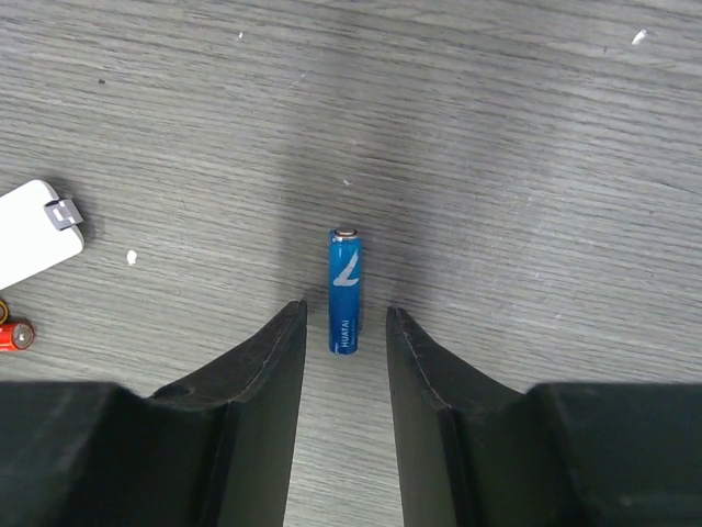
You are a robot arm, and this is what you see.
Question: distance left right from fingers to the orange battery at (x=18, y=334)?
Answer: It's 122 millimetres to the left.

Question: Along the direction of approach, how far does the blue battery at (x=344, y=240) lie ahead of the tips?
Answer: Looks like 11 millimetres.

